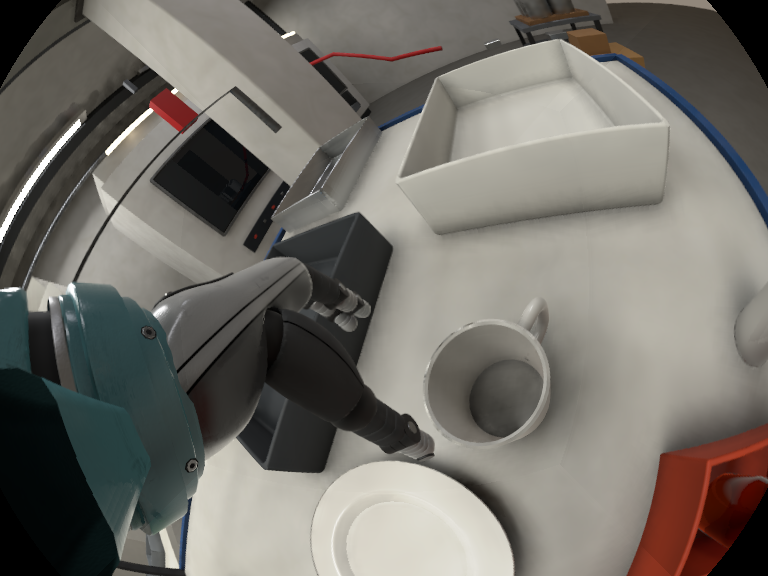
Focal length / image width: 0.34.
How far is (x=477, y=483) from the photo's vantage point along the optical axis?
180 mm

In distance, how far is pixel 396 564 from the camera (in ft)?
0.522

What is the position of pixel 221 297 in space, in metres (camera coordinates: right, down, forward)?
(-0.047, 0.003, 0.065)

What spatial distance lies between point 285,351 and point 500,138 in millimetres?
487

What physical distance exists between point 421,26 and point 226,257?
5611 mm

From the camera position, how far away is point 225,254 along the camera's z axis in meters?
2.696

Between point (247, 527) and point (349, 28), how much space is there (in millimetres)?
6904

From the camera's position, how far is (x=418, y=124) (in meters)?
0.363

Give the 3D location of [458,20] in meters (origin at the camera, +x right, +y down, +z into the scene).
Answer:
(1.455, -5.223, 3.007)

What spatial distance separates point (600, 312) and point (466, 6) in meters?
6.072

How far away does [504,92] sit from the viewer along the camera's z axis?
1.488ft

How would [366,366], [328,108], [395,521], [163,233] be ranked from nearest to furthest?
1. [395,521]
2. [366,366]
3. [328,108]
4. [163,233]

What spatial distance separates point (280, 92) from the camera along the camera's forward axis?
4.412 ft

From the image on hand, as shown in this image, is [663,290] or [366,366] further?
[366,366]

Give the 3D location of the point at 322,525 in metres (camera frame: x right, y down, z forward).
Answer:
(-0.074, 0.285, 0.215)

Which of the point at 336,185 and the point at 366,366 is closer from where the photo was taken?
the point at 366,366

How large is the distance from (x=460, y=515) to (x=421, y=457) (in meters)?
0.121

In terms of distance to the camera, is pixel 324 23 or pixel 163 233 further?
pixel 324 23

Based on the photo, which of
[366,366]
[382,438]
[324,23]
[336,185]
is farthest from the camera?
[324,23]

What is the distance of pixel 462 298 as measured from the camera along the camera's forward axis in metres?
0.296

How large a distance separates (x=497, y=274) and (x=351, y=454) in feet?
0.911

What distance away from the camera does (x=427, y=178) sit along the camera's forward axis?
0.279m

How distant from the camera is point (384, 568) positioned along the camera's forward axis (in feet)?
0.527
